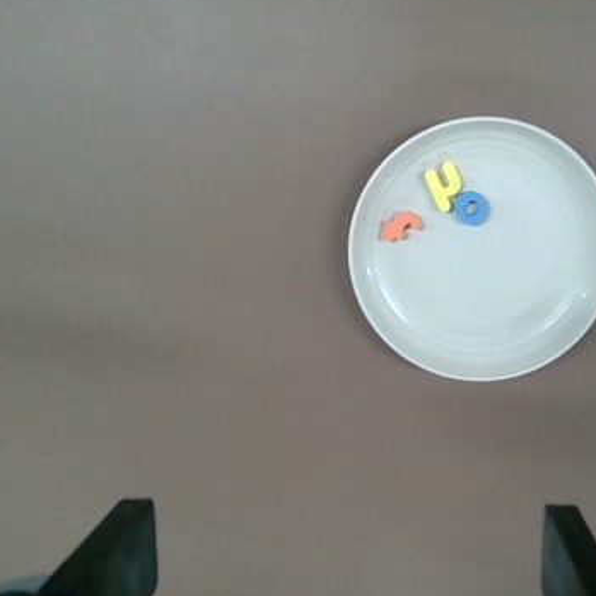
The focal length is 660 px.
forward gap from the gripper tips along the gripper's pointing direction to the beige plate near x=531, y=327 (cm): 34.9
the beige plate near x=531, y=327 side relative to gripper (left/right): right
